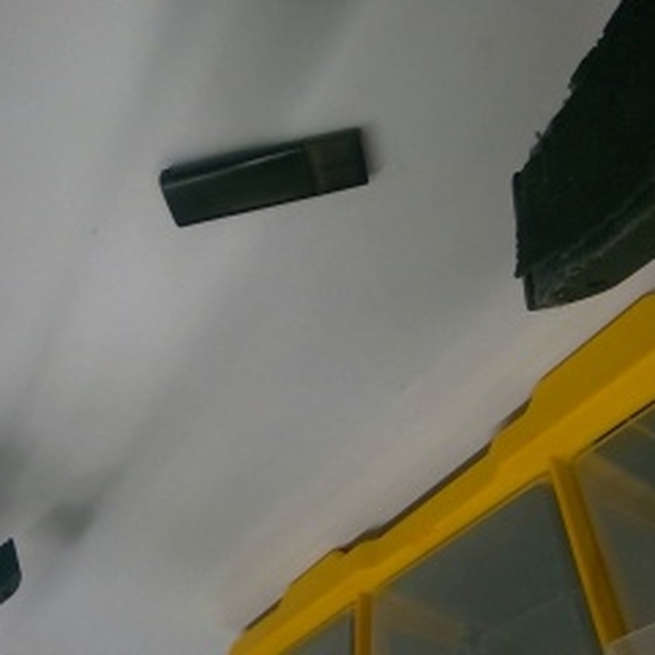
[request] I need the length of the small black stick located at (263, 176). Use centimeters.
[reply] 6.1 cm.
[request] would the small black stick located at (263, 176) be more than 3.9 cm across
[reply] No.
